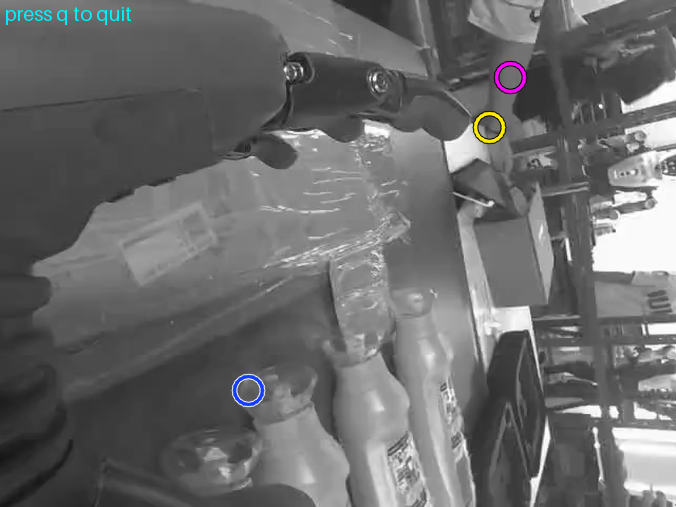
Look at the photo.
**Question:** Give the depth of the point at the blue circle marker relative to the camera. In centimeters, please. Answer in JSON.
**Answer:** {"estimate_cm": 36.7}

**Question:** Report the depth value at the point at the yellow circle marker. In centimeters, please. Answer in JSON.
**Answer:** {"estimate_cm": 118.4}

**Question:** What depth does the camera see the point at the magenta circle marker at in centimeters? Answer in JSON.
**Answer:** {"estimate_cm": 112.5}

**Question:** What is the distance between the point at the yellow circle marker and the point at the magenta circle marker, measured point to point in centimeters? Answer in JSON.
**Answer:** {"estimate_cm": 13.2}

